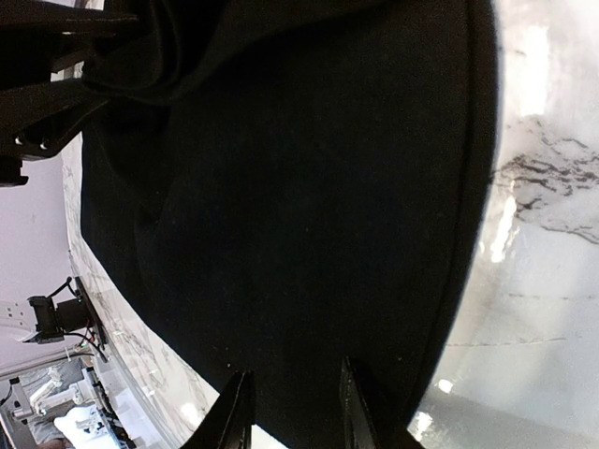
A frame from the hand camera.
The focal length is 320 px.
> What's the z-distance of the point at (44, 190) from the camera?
roughly 0.575 metres
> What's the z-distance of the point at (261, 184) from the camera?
roughly 0.102 metres
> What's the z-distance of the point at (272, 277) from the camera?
roughly 0.106 metres
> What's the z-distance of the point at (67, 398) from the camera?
roughly 1.066 metres
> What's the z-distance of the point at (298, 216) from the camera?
roughly 0.095 metres
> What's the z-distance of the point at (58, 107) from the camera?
roughly 0.108 metres
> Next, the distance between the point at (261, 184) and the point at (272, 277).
roughly 0.031 metres
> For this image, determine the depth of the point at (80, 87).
roughly 0.111 metres
